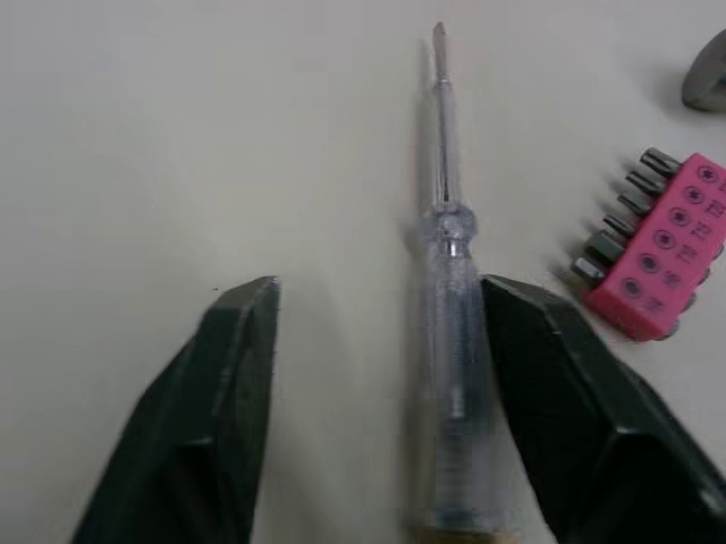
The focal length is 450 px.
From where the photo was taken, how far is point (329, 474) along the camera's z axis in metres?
0.10

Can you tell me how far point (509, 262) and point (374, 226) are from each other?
3.6 centimetres

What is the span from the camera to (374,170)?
0.12 m

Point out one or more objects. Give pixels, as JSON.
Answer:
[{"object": "clear-handled screwdriver", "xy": [453, 285]}]

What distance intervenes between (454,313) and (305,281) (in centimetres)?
3.9

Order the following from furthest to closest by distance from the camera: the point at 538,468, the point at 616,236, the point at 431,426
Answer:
the point at 616,236, the point at 431,426, the point at 538,468

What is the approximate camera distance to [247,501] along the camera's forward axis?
67 millimetres

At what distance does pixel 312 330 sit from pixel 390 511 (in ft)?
0.14

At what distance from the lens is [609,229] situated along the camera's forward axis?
118 mm

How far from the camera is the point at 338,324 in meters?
0.11

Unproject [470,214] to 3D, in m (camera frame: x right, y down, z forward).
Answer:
(0.026, -0.014, 0.107)

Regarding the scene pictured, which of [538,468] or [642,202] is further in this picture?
[642,202]

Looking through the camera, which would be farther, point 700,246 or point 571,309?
point 700,246

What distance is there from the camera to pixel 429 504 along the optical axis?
86mm

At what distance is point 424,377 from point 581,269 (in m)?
0.05

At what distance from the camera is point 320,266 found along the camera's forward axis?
114 mm

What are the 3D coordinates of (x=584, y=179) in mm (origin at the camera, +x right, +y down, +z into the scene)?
(62, -26, 124)

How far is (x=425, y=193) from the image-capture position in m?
0.12
